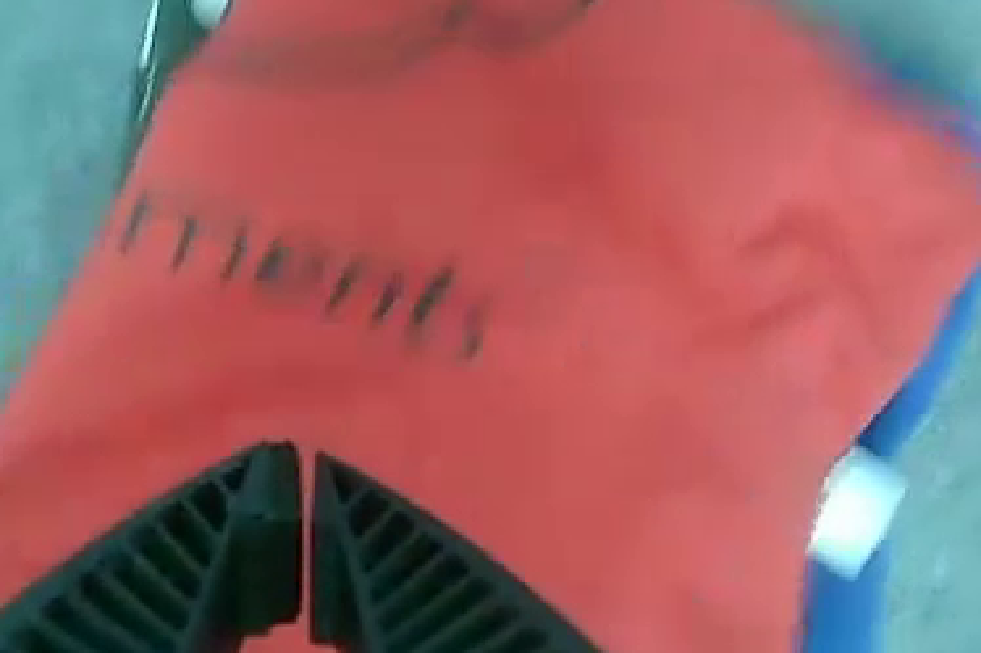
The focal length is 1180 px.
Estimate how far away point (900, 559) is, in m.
0.260
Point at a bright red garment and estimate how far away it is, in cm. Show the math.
Pixel: (594, 276)
Edge pixels: (98, 239), (805, 533)
Size in the image = √((805 − 98)² + (533 − 239)²) = 766 px
Physical size ≈ 13.3 cm
Distance from the camera = focal length × physical size / size in the image = 1180 × 13.3 / 766 = 20.5 cm
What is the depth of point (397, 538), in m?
0.119
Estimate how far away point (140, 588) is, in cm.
10.9
